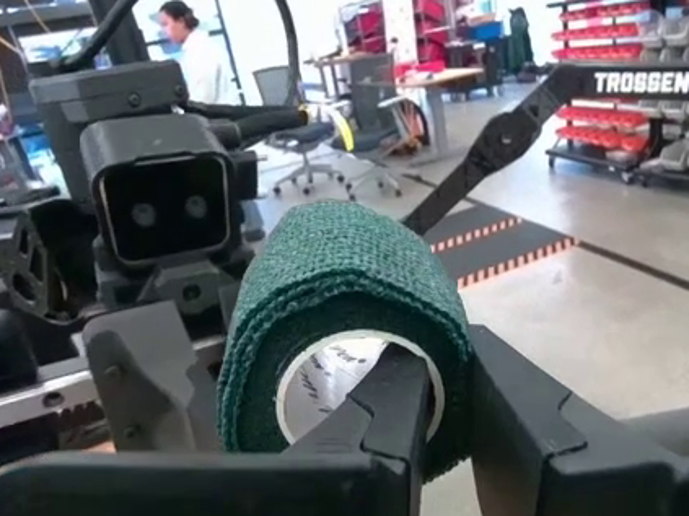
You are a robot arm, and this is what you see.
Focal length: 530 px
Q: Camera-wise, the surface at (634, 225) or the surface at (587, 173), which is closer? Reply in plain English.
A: The surface at (634, 225) is nearer the lens.
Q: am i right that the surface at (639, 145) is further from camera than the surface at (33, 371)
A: Yes
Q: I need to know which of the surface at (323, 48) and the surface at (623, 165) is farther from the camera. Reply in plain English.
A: That would be the surface at (323, 48).
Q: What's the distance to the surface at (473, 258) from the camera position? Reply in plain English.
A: Estimated at 2.92m.
